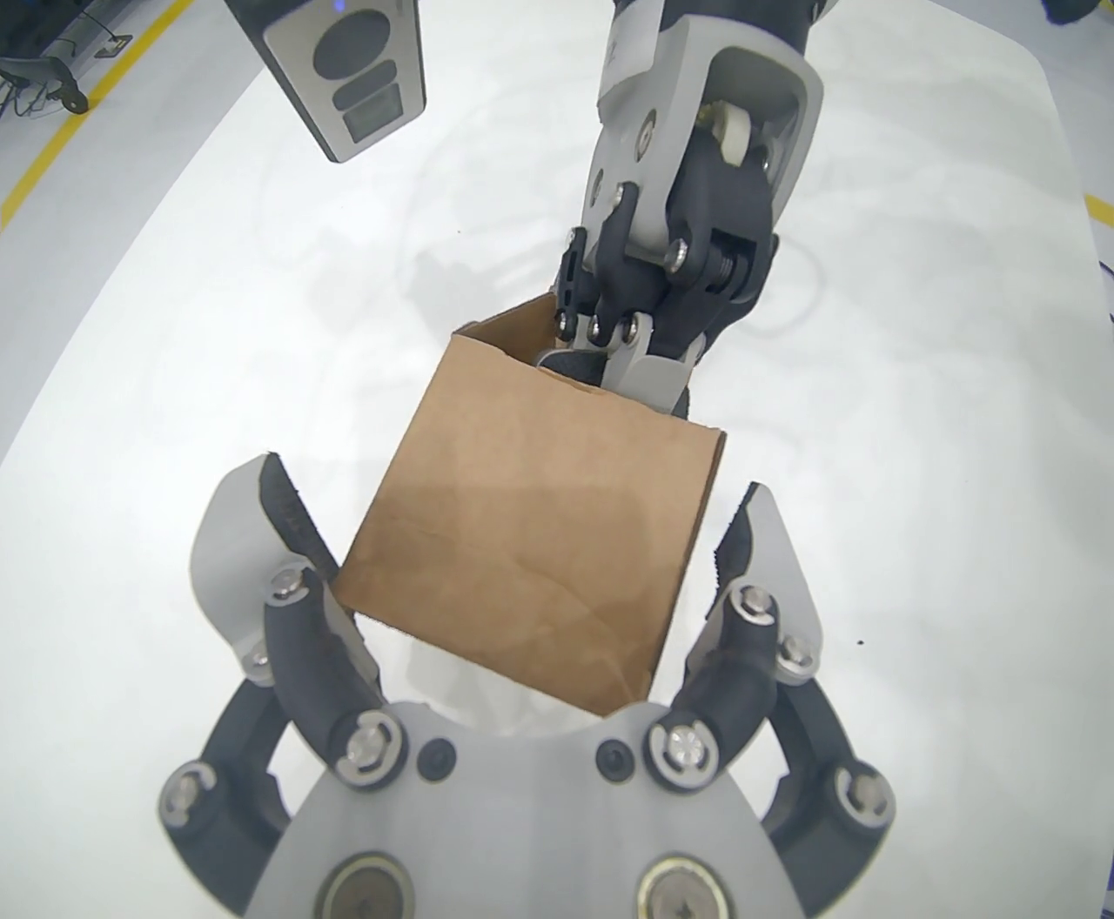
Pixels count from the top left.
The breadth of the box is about 7.7 centimeters.
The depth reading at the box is 9.9 centimeters.
